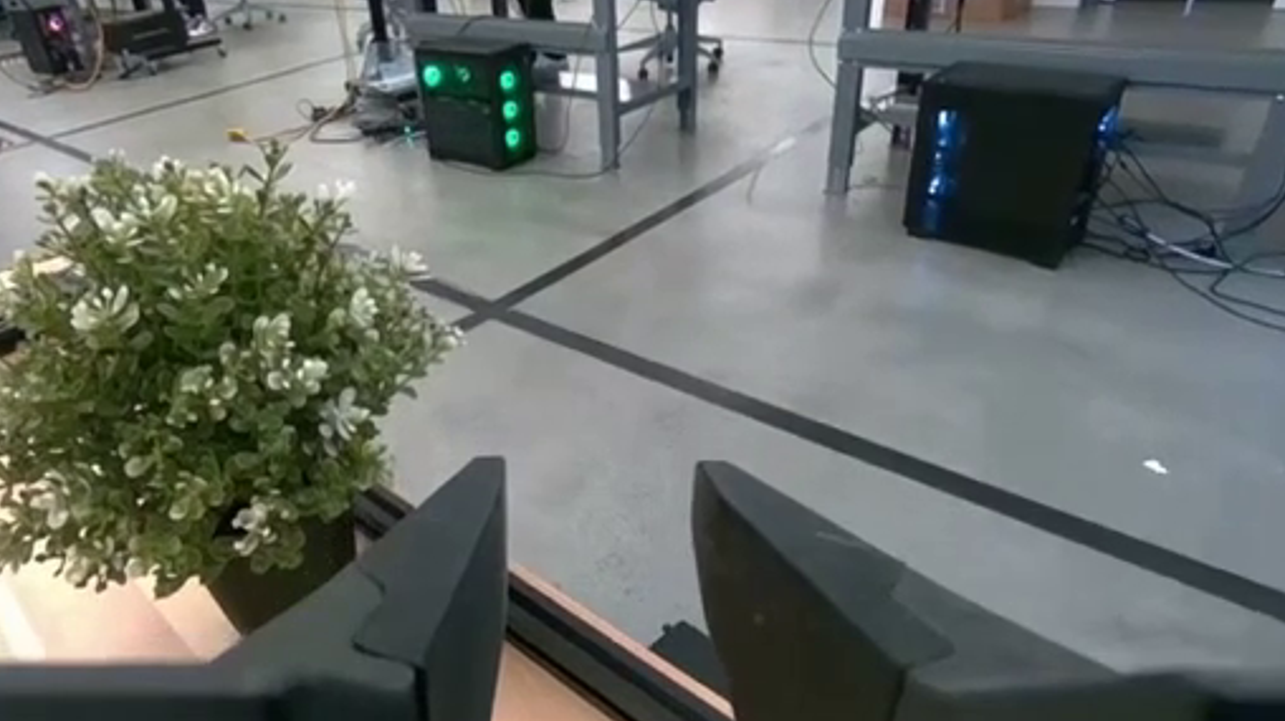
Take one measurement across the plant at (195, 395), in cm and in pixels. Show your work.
Physical size ≈ 15.6 cm
Edges: (5, 274), (352, 495)
Apparent size = √((352 - 5)² + (495 - 274)²) = 411 px
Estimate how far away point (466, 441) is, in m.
1.911
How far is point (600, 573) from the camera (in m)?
1.525
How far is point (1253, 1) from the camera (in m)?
2.340
